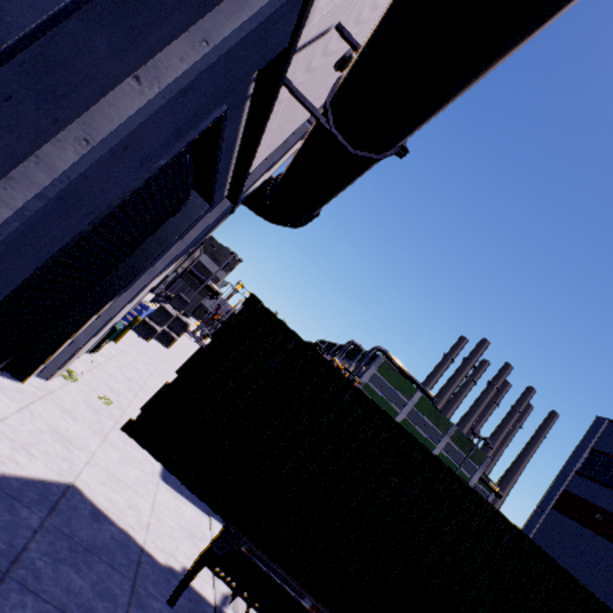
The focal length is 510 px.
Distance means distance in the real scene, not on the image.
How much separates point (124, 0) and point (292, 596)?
19.5 feet

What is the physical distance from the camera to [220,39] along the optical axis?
327cm

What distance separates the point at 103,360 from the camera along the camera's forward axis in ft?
51.7

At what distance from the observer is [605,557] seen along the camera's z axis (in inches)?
1005

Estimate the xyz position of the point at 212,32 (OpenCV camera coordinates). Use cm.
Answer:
(-55, -171, 326)

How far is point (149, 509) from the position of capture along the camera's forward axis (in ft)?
28.7

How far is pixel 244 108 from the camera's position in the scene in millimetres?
5959

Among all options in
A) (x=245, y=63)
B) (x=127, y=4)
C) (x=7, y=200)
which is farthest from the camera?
(x=245, y=63)

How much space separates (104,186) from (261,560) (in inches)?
176

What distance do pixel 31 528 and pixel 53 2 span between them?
555 centimetres

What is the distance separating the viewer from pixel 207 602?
7.37 meters

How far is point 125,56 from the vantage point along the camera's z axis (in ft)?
9.63

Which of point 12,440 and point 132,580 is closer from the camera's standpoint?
point 132,580

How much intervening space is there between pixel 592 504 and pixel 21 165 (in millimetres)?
33836

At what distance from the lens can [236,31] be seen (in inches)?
130

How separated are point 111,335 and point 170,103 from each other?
12919mm

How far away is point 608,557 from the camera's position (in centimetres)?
2537

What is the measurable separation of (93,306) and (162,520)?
3838 mm

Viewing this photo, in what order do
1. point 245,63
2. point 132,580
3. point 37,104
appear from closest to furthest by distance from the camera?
point 37,104, point 245,63, point 132,580

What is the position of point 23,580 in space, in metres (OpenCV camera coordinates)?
(-2.48, 2.47, 5.22)

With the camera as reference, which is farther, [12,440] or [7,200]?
[12,440]

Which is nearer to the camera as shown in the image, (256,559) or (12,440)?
(256,559)

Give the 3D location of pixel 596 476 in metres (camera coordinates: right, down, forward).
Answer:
(18.18, 10.55, 29.72)
